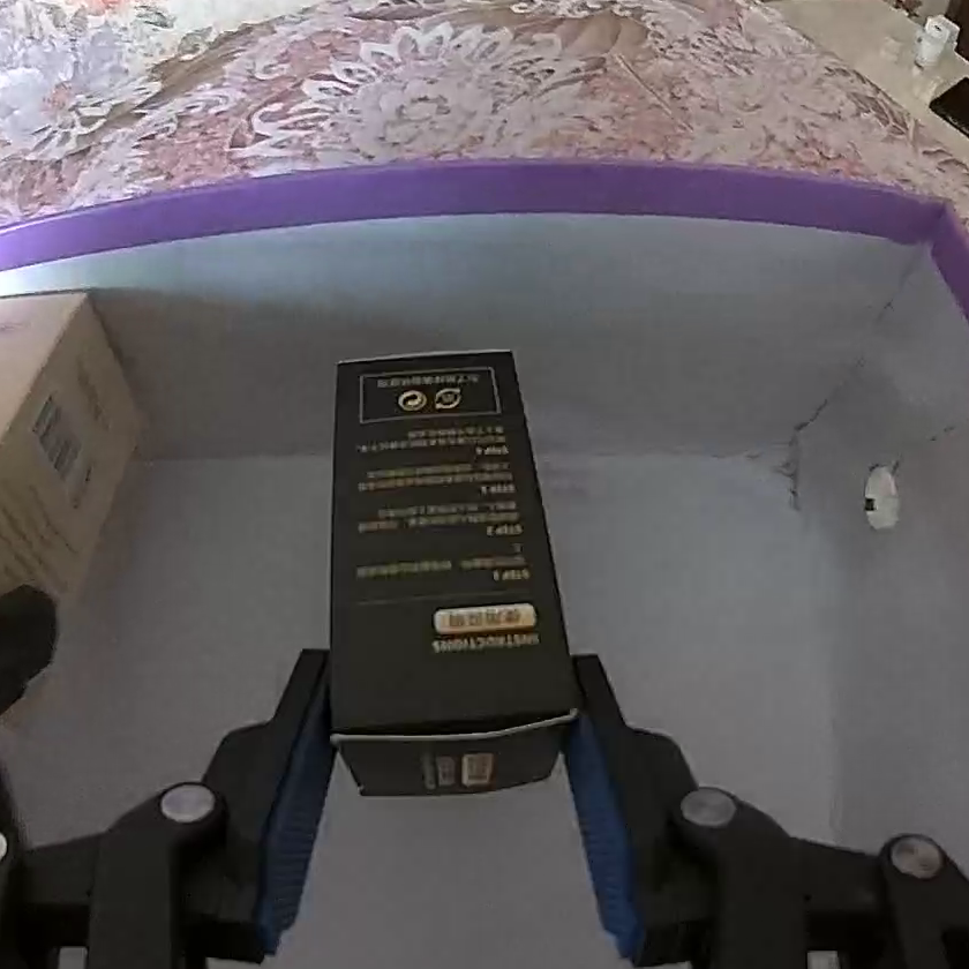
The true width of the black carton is 3.7 centimeters.
